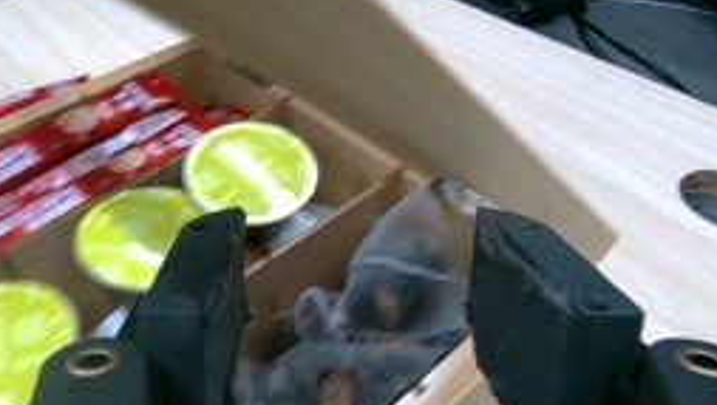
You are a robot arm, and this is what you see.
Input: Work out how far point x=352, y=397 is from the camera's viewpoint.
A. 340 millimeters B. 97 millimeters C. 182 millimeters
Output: C
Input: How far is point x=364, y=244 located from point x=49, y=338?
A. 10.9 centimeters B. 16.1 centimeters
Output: A
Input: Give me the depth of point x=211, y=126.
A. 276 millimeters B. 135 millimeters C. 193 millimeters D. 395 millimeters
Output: A
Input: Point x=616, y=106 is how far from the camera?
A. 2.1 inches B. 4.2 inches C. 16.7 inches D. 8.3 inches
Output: C
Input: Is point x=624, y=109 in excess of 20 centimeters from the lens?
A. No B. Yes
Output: B
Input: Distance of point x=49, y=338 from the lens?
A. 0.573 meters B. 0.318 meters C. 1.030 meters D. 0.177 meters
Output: D
